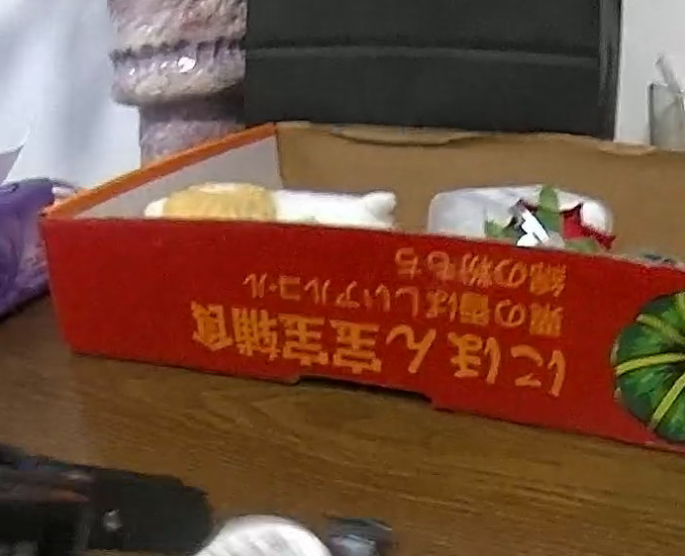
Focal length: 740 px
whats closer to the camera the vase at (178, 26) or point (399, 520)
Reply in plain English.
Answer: Comparing the vase at (178, 26) and point (399, 520), the smaller distance from the camera belongs to point (399, 520).
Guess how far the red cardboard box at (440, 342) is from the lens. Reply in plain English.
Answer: By my estimate, the red cardboard box at (440, 342) is 10.2 inches from the camera.
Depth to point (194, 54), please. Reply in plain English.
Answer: The picture puts point (194, 54) at a depth of 21.7 inches.
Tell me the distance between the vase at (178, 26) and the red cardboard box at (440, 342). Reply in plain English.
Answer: The segment joining the vase at (178, 26) and the red cardboard box at (440, 342) has a length of 15.4 inches.
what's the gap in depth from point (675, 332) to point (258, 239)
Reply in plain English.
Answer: The distance from the camera to point (258, 239) exceeds that to point (675, 332) by 2.2 inches.
